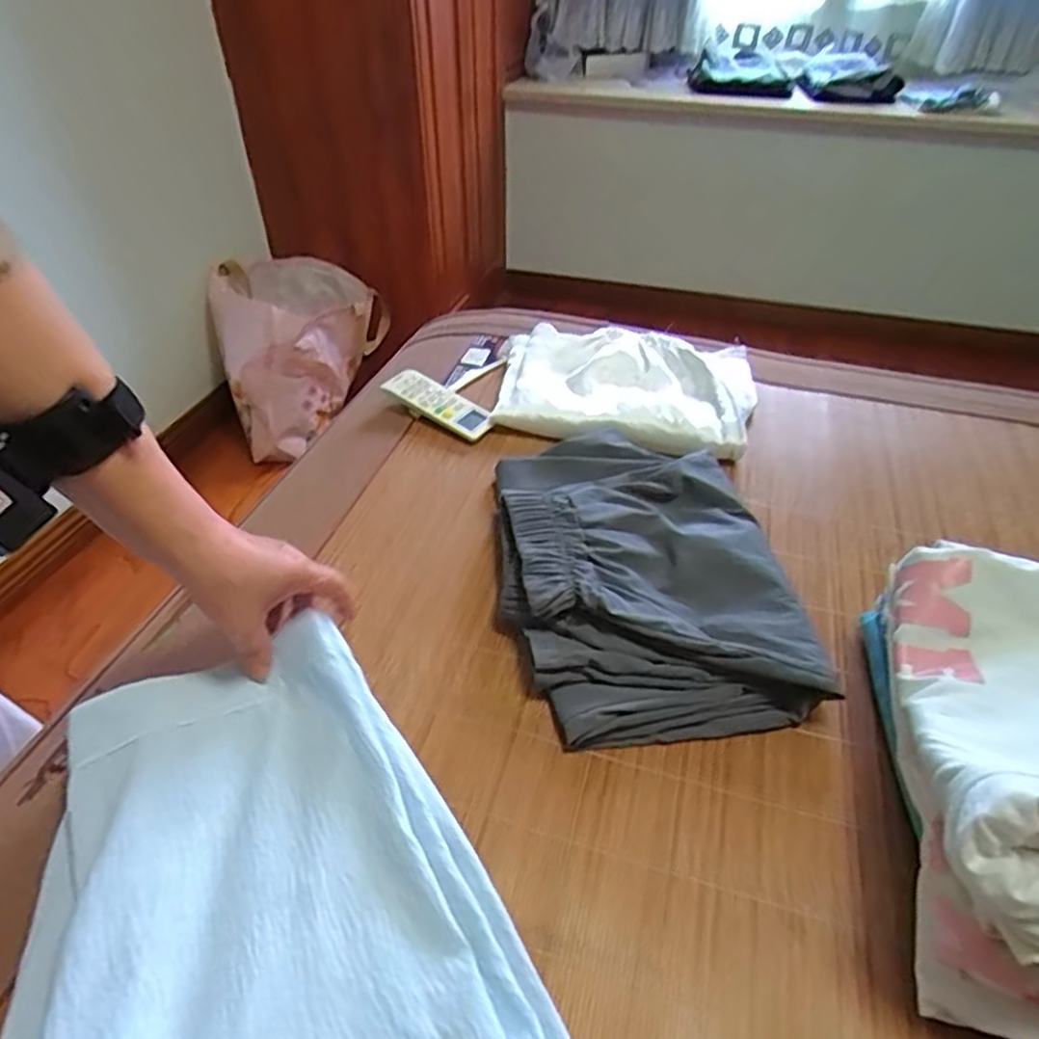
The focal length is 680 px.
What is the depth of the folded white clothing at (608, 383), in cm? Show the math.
Opposite edges: (504, 371), (755, 405)
Physical size: about 28.3 cm
Size in pixels = sqrt((755 - 504)^2 + (405 - 371)^2) = 253 px
Distance from the camera = focal length * physical size / size in pixels = 680 * 28.3 / 253 = 76.1 cm
